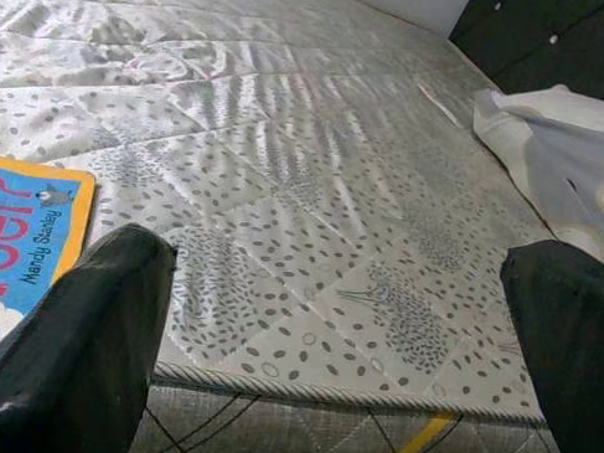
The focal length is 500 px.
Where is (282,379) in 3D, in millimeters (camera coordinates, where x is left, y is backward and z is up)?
(12, -304, -93)

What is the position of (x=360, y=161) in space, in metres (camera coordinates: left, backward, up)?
(-0.071, -0.598, 0.077)

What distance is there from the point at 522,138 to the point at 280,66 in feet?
1.29

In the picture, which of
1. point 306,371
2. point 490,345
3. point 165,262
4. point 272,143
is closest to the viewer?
point 165,262

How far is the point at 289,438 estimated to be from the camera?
298 millimetres

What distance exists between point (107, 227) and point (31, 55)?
249 mm

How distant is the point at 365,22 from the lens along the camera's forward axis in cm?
126.0

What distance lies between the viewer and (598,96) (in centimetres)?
103.4

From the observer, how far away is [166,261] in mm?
96

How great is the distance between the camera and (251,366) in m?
0.30

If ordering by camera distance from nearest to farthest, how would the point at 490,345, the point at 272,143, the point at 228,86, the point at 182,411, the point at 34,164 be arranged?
the point at 182,411 → the point at 34,164 → the point at 490,345 → the point at 272,143 → the point at 228,86

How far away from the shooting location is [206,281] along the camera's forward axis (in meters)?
0.34

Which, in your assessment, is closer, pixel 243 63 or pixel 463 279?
pixel 463 279

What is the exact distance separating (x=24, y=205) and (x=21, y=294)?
7.6cm

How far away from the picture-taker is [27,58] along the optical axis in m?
0.47

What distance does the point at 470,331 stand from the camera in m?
0.42

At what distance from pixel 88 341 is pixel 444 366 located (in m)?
0.35

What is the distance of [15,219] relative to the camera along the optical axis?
1.006 feet

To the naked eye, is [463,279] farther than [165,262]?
Yes

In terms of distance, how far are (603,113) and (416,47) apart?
64.6 cm

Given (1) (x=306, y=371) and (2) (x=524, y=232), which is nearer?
(1) (x=306, y=371)

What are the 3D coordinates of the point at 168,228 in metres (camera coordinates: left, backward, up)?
(0.097, -0.363, -0.002)

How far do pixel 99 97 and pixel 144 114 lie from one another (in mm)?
43
